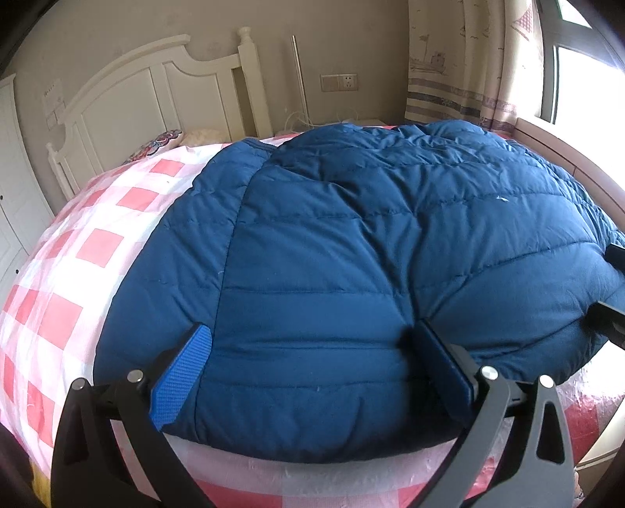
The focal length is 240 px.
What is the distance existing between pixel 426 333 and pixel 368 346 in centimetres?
2.7

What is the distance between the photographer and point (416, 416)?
3.14 inches

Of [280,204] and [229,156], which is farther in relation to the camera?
[229,156]

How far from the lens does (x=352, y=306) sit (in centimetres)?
11.3

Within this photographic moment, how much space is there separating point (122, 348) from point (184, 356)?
57 millimetres

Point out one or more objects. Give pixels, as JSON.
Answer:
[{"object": "pink-checked bed", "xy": [98, 242]}]

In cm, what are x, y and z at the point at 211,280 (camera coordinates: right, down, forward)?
(-5.7, 1.2, 12.7)

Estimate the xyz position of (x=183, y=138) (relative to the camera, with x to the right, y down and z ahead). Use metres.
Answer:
(-0.575, -0.533, 0.870)

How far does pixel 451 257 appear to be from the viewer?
0.116 meters

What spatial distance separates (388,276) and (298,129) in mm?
1077

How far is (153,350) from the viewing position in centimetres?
9.8

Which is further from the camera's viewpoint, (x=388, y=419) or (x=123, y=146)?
(x=123, y=146)

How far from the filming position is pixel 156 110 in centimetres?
86.0

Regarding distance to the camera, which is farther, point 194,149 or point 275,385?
point 194,149

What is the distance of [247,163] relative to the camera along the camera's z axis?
22.7 cm

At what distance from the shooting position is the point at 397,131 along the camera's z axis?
241 millimetres

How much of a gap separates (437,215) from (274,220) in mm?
101

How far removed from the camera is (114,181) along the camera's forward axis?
0.316 metres
